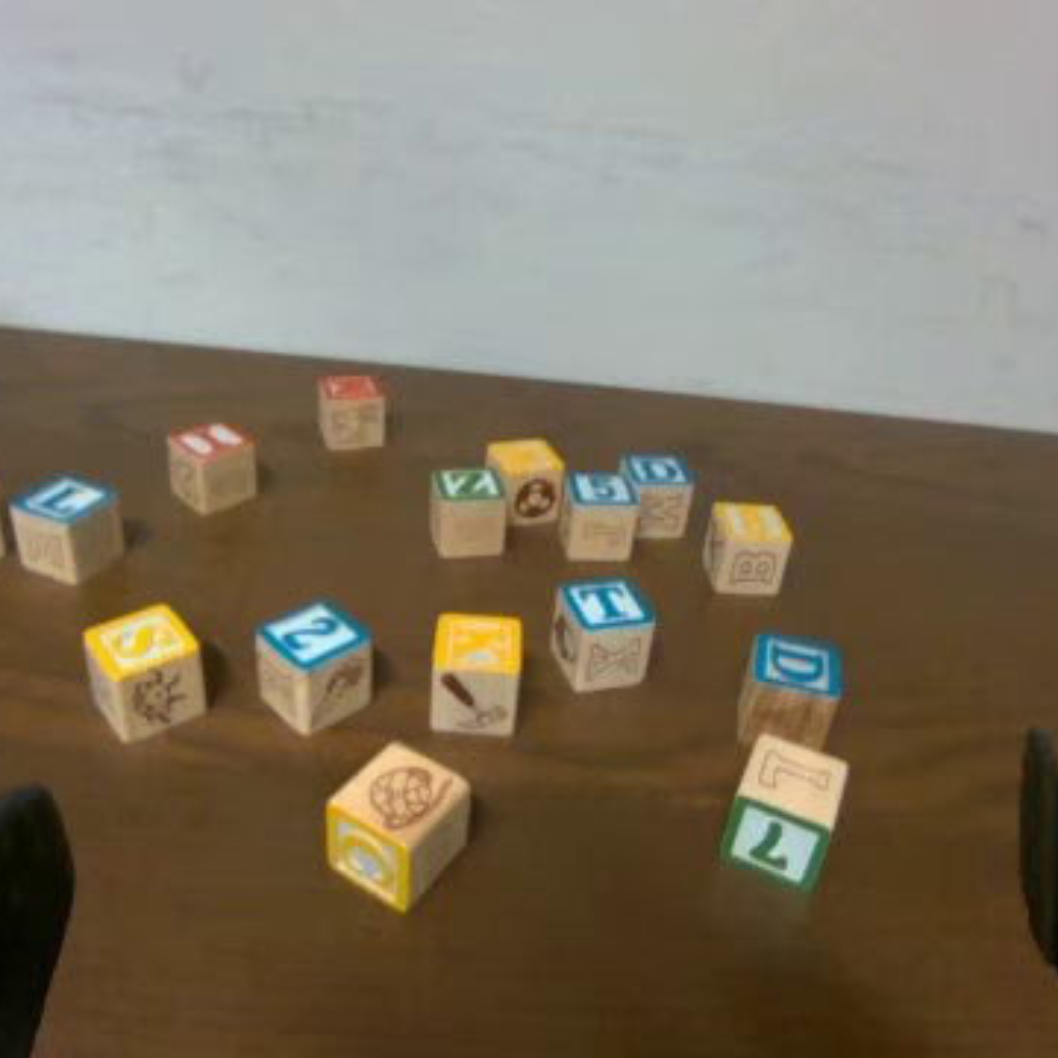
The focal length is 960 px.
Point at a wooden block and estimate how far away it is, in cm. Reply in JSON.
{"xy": [401, 806], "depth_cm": 27.0}
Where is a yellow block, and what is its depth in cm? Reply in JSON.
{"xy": [139, 642], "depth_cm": 31.7}
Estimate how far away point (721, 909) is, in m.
0.289
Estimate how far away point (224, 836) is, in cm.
29.2
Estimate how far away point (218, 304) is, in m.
0.598
